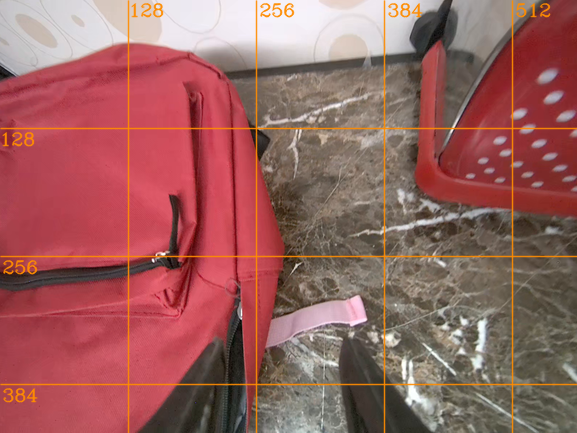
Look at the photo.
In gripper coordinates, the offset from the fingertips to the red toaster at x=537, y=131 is 0.157 m right, 0.064 m up and 0.094 m forward.
